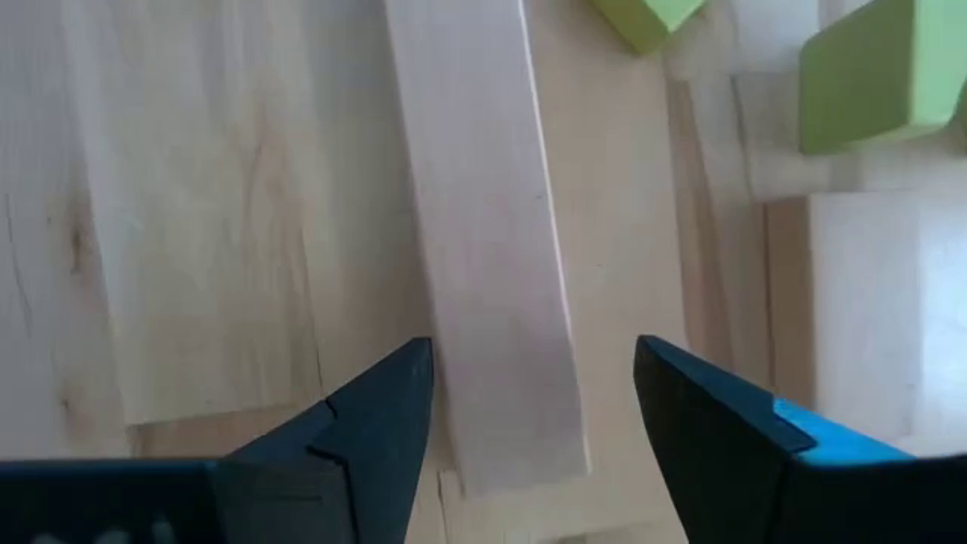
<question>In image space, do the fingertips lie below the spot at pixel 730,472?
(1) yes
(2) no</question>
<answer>2</answer>
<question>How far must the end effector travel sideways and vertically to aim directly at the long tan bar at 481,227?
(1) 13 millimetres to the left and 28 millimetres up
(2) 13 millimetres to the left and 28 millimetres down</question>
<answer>1</answer>
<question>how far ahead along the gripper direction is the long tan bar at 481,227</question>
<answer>5 millimetres</answer>
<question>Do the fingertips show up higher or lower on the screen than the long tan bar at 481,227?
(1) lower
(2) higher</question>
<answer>1</answer>
